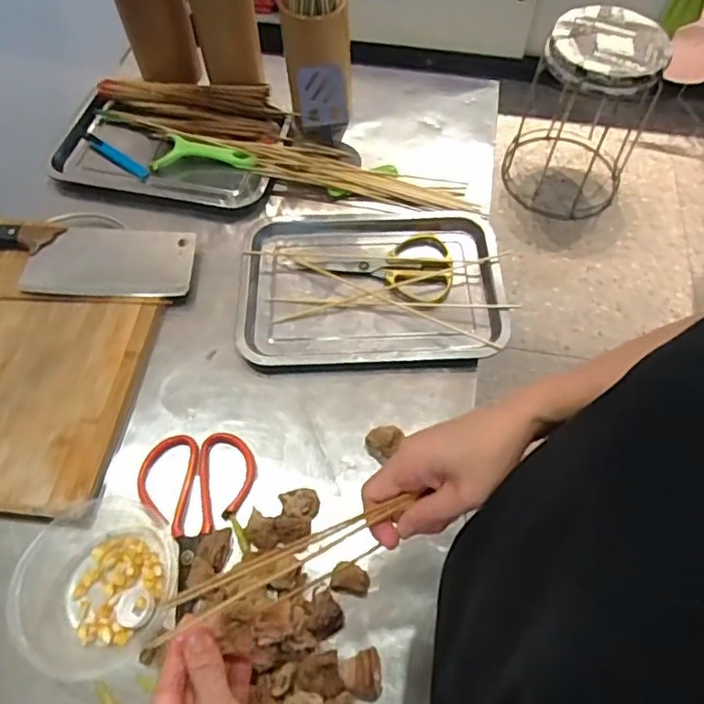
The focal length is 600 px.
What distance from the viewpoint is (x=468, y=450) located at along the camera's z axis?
1.282 ft

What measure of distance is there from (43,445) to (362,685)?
0.372 meters

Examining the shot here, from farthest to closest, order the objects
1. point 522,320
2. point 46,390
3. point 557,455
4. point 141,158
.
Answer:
point 522,320 > point 141,158 > point 46,390 > point 557,455

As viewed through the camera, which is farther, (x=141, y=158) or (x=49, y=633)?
(x=141, y=158)

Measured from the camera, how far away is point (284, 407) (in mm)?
647

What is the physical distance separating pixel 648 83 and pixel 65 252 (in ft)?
4.325

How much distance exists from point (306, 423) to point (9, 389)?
0.306m

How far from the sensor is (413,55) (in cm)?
215.8

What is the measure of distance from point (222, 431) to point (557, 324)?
1.119 m

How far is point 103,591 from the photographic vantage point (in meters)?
0.564

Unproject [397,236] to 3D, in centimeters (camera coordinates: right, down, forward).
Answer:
(5.7, -14.6, 74.0)

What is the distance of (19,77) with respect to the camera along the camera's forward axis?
58.60 inches

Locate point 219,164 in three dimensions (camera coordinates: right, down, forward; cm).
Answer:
(-18.1, -25.8, 81.0)

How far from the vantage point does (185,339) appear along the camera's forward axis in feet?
2.261

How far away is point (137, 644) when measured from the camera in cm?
54.0

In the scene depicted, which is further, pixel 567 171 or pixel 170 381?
pixel 567 171

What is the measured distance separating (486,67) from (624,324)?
116.3cm

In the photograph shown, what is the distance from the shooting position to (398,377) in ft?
2.151

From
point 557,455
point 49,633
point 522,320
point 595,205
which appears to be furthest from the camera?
point 595,205

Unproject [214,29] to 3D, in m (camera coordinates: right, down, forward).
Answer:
(-0.190, -0.448, 0.801)

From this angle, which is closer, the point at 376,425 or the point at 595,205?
the point at 376,425

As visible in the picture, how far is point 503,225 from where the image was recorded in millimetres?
1734

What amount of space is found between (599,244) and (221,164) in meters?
1.208
